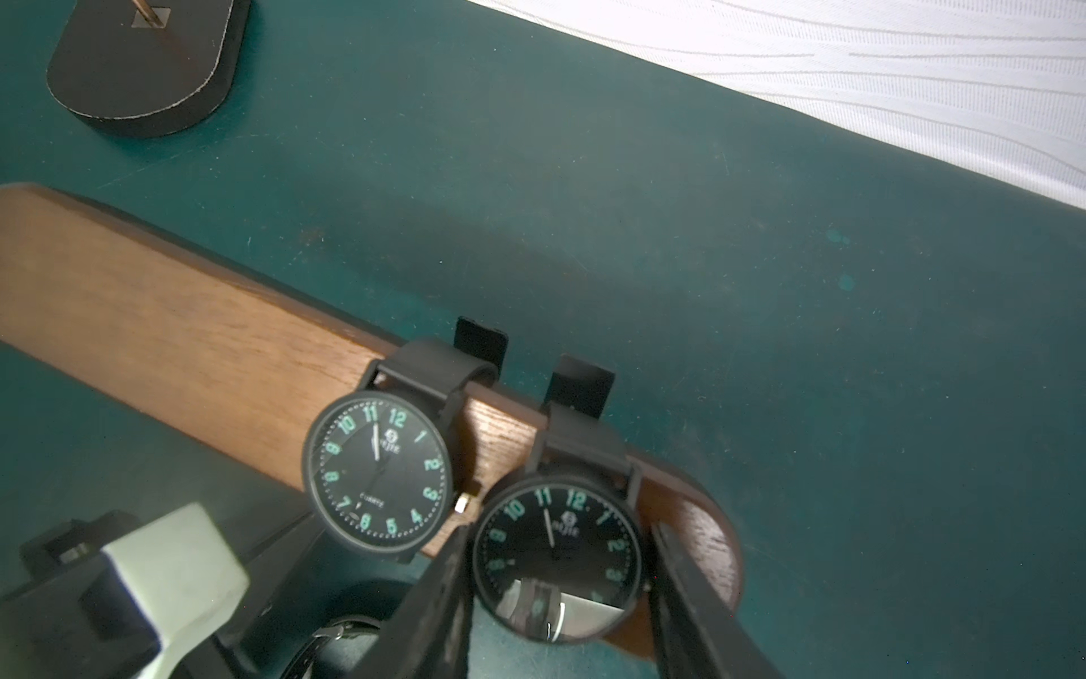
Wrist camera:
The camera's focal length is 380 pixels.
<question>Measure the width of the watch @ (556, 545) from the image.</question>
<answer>About 3.9 cm</answer>
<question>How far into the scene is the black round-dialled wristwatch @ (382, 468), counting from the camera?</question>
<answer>About 9.6 cm</answer>
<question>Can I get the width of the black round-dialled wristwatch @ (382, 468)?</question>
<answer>About 3.8 cm</answer>
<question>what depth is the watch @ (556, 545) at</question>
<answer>About 8.7 cm</answer>
